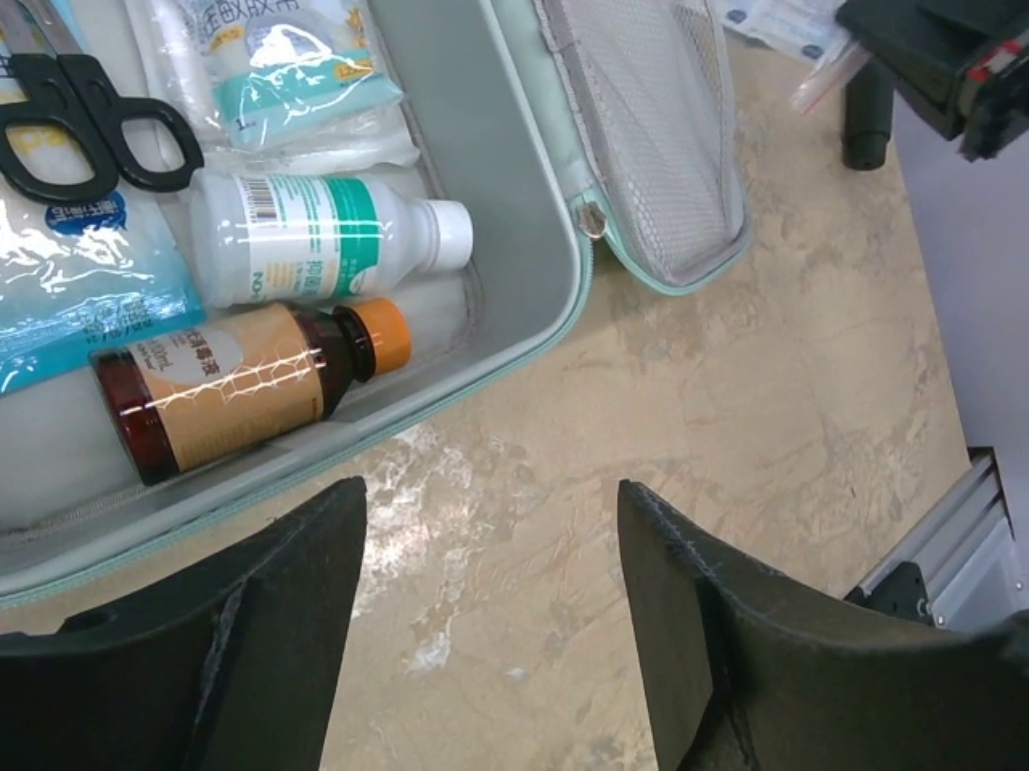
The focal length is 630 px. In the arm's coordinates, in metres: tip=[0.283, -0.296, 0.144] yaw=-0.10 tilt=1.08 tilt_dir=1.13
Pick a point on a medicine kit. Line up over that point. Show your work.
Medicine kit: pixel (573, 119)
Going straight down, the gripper lands at: (330, 487)
Error right in the image: about 0.056 m
Error up in the image: about 0.134 m
Image right, in the arm's axes = (cos(yaw), sin(yaw)) = (cos(-0.10), sin(-0.10)) = (0.995, -0.100)
Image up, in the arm's axes = (-sin(yaw), cos(yaw)) = (0.100, 0.995)
Move = error right * image right + error up * image up = 0.056 * (0.995, -0.100) + 0.134 * (0.100, 0.995) = (0.069, 0.128) m
New position = tip + move = (0.283, -0.296) + (0.069, 0.128) = (0.352, -0.168) m
Distance to move = sqrt(0.069^2 + 0.128^2) = 0.145 m
Lined up before moving (within 0.02 m)? 0.145 >= 0.02, so no
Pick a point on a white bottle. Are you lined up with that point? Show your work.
White bottle: pixel (274, 236)
Going straight down, the gripper lands at: (330, 487)
Error right in the image: about -0.038 m
Error up in the image: about 0.081 m
Image right, in the arm's axes = (cos(yaw), sin(yaw)) = (cos(-0.10), sin(-0.10)) = (0.995, -0.100)
Image up, in the arm's axes = (-sin(yaw), cos(yaw)) = (0.100, 0.995)
Move = error right * image right + error up * image up = -0.038 * (0.995, -0.100) + 0.081 * (0.100, 0.995) = (-0.030, 0.084) m
New position = tip + move = (0.283, -0.296) + (-0.030, 0.084) = (0.253, -0.212) m
Distance to move = sqrt((-0.030)^2 + 0.084^2) = 0.089 m
Lined up (within 0.02 m)? 0.089 >= 0.02, so no
